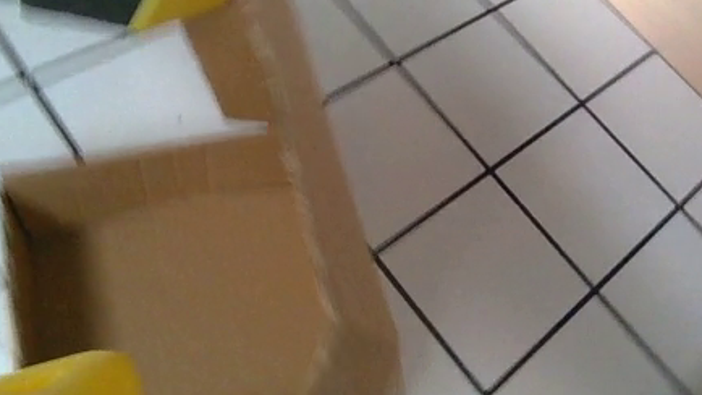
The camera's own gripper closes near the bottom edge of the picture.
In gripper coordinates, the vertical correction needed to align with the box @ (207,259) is 5.3in down.
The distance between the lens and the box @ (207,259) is 13.5in.
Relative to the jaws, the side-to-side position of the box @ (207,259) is 4.6in to the left.
